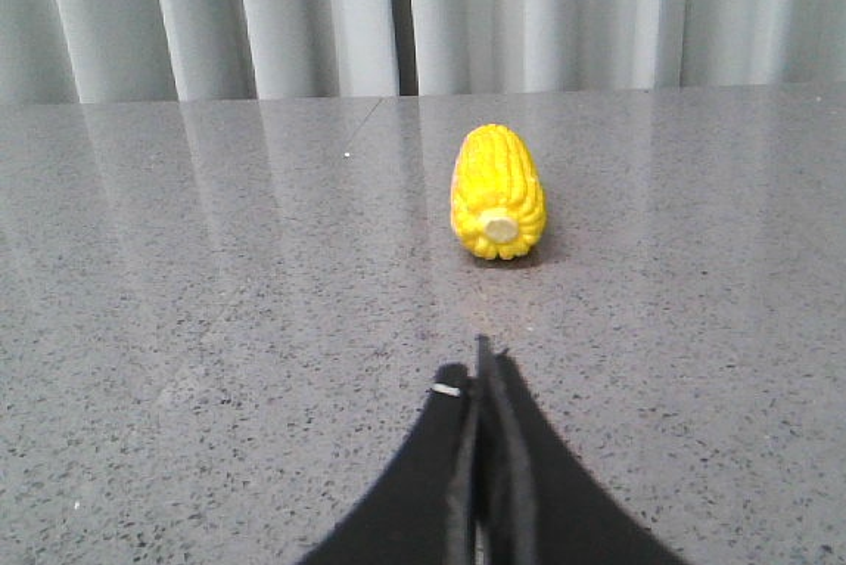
Do you know how far the fingertips are from the corn, in centimeters? Leave out the unit.
25.6
